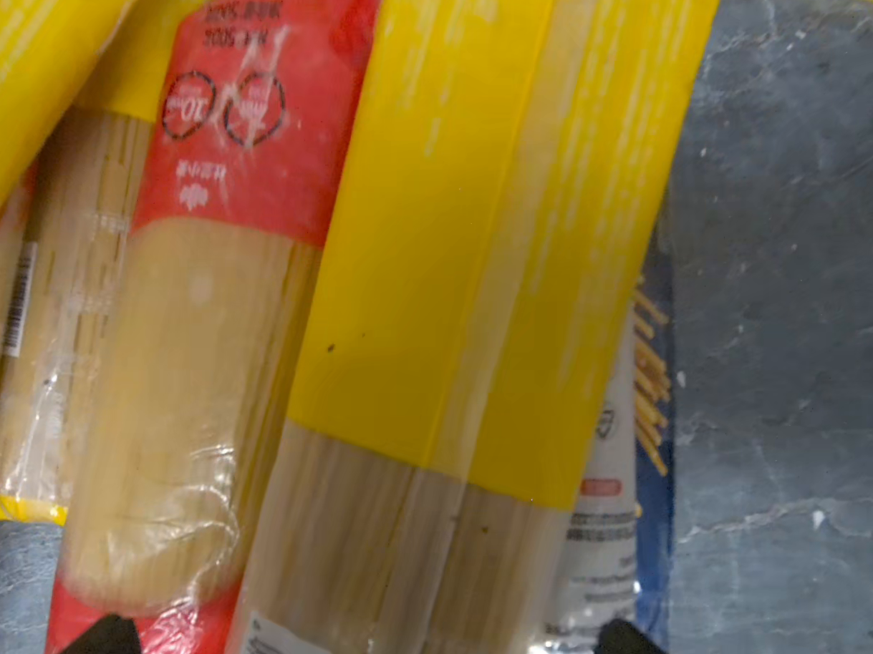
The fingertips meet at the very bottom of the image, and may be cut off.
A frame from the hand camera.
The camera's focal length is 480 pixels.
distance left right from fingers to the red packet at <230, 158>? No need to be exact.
Laterally, the red packet at <230, 158> lies away from the gripper tips by 4 centimeters to the left.
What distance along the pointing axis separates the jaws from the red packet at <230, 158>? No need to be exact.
For the fingertips to be even with the red packet at <230, 158>, the arm must advance 9 centimeters.
